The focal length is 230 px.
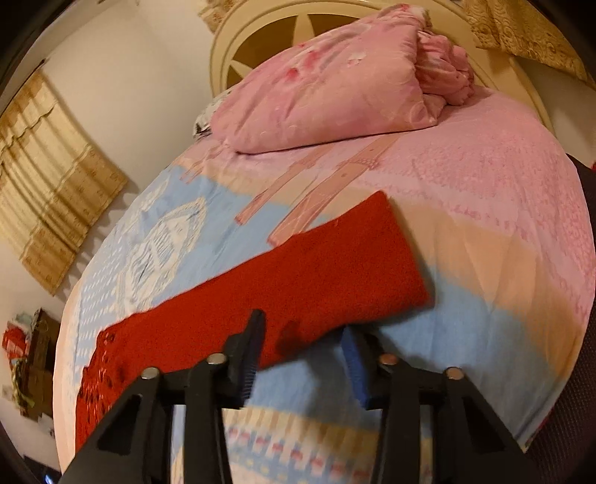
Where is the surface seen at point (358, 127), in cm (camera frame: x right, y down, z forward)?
(8.6, -19.0, 29.2)

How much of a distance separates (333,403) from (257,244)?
0.643 feet

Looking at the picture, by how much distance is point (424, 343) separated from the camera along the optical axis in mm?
102

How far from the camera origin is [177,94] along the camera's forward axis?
60.53 inches

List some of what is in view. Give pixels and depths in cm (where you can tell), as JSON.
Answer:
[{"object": "cream headboard", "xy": [260, 40]}, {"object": "folded pink quilt", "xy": [335, 82], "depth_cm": 27.5}]

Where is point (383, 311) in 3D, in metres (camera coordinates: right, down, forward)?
(0.046, 0.030, 0.118)

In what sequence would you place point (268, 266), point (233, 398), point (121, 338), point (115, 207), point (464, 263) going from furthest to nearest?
point (115, 207), point (121, 338), point (268, 266), point (464, 263), point (233, 398)

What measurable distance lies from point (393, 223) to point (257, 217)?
0.663 feet

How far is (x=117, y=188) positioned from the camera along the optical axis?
1.54 m

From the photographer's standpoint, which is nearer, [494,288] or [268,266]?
[494,288]

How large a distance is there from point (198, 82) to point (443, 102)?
6.384ft

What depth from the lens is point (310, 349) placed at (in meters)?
0.14

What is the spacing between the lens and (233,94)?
0.45 m

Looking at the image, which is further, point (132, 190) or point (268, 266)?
point (132, 190)

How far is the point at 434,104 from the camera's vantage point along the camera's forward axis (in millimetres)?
240

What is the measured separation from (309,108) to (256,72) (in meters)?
0.25

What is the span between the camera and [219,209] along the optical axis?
1.365 feet

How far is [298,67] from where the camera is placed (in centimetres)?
32.0
